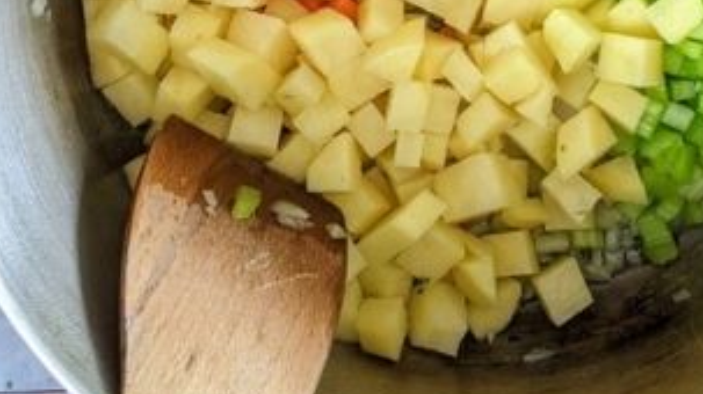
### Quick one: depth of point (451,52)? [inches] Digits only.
27.3

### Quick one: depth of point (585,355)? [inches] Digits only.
28.1

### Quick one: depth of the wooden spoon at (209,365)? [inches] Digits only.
25.0

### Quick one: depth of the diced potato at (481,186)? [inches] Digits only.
27.3

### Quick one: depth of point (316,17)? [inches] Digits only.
27.0

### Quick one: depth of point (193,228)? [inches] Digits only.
25.5

